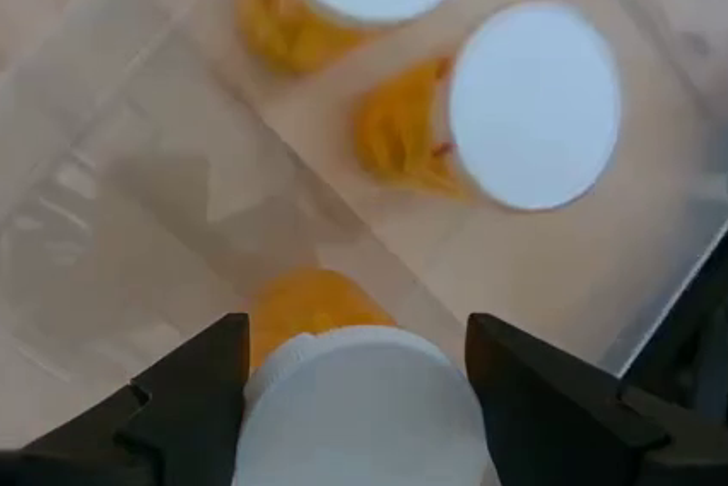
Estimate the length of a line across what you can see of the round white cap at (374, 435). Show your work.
Real span ≈ 4.1 cm
Opposite edges: (241, 435), (484, 435)
Apparent span = 484 - 241 = 243 px
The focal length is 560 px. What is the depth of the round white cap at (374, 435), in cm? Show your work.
Distance from the camera = focal length × real span / apparent span = 560 × 4.1 / 243 = 9.4 cm
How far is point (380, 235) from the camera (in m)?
0.185
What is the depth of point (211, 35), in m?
0.165
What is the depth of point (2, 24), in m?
0.150
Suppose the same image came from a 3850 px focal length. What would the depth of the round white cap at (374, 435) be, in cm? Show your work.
Distance from the camera = focal length × real span / apparent span = 3850 × 4.1 / 243 = 65.0 cm
